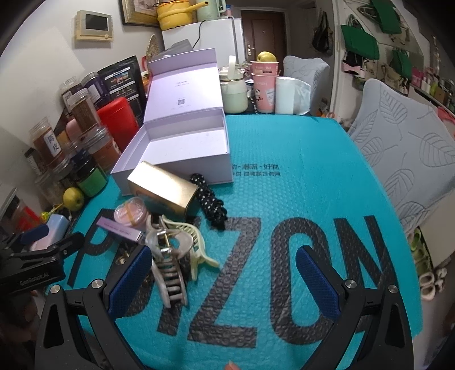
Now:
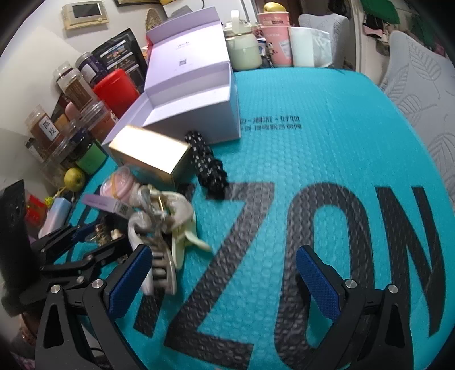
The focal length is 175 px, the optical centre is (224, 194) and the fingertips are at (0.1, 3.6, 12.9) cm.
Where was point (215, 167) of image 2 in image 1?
[219, 206]
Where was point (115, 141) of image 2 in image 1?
[132, 174]
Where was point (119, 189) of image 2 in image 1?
[135, 217]
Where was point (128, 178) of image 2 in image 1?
[143, 208]
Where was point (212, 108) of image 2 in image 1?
[214, 158]
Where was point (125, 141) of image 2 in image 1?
[143, 177]
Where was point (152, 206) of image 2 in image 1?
[167, 234]
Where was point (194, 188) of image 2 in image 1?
[200, 220]
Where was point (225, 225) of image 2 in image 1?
[227, 248]
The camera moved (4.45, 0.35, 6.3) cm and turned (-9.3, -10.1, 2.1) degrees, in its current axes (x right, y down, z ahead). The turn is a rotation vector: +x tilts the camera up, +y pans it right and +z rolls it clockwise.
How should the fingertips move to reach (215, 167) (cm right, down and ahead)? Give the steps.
Same point in image 1: (219, 206)
Lens distortion: small
Corrected for the turn = (219, 206) rotated by (9.3, 10.1, -2.1) degrees = (250, 177)
Disparity in x = 250 - 215 = 35 px
Pixels from centre = 250 - 224 = 26 px
Depth = (focal length * move right - pixels from centre * move ahead) / disparity = (175 * 4.45 - 26 * 6.3) / 35 = (778.75 - 163.8) / 35 = 614.95 / 35 = 17.6 cm
Right of the camera = (x - centre x) * depth / focal length = (215 - 224) * 17.6 / 175 = -0.9 cm
Down from the camera = (y - centre y) * depth / focal length = (167 - 194) * 17.6 / 175 = -2.7 cm
Offset = (right, down, depth) - fingertips = (-0.9, -2.7, 17.6) - (0.1, 3.6, 12.9) = (-1.0, -6.3, 4.7) cm
Would the fingertips close on that exact spot? no
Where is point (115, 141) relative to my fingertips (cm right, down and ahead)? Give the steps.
Same point in image 1: (132, 174)
Lens distortion: too large to triangulate
Estimated depth ~ 18.3 cm
Right of the camera ~ -13.6 cm
Down from the camera ~ -6.7 cm
Offset = (right, down, depth) - fingertips = (-13.6, -6.7, 18.3) - (0.1, 3.6, 12.9) = (-13.7, -10.3, 5.4) cm
Would the fingertips close on that exact spot? no
